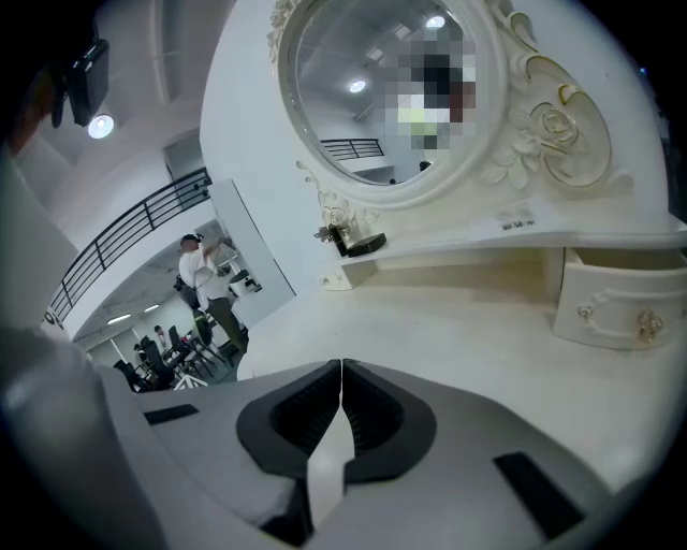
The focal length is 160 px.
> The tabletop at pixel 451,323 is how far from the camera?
Approx. 0.180 m
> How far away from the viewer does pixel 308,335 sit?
Approx. 0.330 m
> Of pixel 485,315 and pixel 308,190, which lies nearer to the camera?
Pixel 485,315
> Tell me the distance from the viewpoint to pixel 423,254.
Approx. 0.331 m
